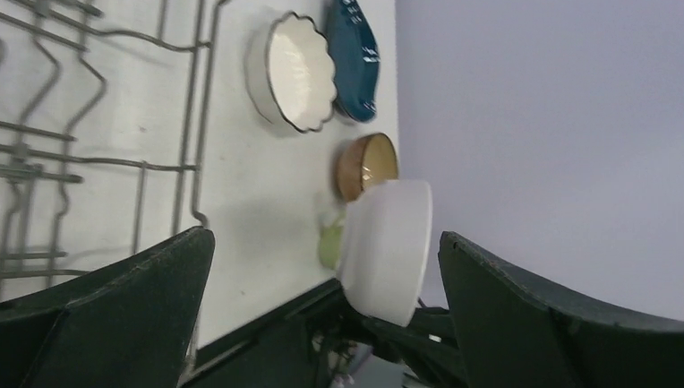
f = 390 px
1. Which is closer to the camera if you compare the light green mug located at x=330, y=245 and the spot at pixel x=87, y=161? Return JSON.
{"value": "spot at pixel x=87, y=161"}
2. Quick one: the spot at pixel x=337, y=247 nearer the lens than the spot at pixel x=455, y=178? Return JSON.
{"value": true}
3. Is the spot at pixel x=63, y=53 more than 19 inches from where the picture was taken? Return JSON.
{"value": false}
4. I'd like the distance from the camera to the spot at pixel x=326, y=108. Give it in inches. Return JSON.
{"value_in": 20.4}
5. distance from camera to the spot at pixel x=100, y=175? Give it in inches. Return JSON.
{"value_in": 12.1}
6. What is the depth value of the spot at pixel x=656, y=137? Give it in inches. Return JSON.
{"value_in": 25.6}
